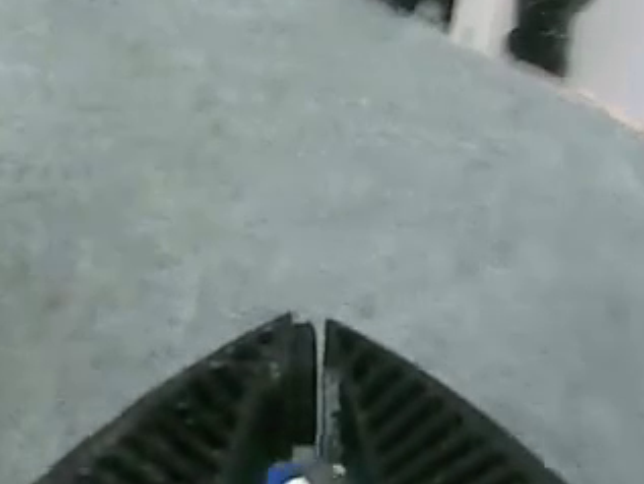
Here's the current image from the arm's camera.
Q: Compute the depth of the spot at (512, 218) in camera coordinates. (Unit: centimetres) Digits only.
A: 39.7
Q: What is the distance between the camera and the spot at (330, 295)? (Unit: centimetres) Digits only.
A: 35.9
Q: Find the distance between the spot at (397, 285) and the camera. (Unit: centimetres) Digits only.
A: 37.0
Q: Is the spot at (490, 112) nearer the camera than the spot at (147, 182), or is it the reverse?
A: spot at (147, 182)
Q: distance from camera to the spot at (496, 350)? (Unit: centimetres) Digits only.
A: 37.4
